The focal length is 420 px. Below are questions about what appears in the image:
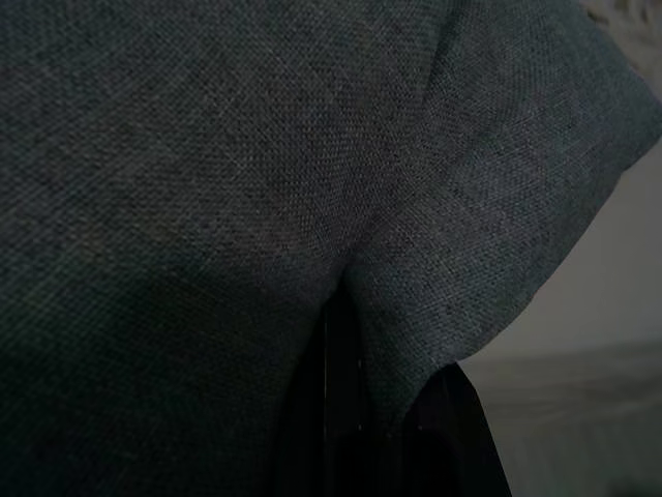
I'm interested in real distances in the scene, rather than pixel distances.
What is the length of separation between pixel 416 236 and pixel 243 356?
0.035 m

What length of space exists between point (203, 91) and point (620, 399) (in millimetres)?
501

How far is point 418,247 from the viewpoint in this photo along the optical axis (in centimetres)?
7.2

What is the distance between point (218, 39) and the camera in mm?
62

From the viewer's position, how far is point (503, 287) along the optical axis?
0.072 meters

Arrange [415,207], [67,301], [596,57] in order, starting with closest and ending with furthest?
[67,301]
[415,207]
[596,57]

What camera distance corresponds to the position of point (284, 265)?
6.9cm

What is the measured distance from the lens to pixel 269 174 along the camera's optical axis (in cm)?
6.4

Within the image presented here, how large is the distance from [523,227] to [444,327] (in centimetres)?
2.6

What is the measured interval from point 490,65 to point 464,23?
0.010 m

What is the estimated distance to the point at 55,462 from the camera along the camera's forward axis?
0.055m

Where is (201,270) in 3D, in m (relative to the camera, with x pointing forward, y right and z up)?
(0.061, -0.019, -0.004)

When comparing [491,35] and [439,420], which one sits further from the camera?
[491,35]

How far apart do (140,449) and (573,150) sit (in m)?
0.097

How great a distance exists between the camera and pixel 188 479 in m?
0.061

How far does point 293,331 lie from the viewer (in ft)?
0.238

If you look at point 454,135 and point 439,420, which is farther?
point 454,135

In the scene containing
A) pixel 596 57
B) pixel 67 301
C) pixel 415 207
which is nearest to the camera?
pixel 67 301

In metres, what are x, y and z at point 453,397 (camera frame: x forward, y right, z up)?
(0.064, 0.019, -0.023)

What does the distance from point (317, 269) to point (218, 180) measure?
24 mm

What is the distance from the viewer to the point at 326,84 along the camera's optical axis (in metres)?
0.068

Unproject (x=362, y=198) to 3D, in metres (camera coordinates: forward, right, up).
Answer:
(0.076, 0.006, 0.009)

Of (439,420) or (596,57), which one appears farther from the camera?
(596,57)
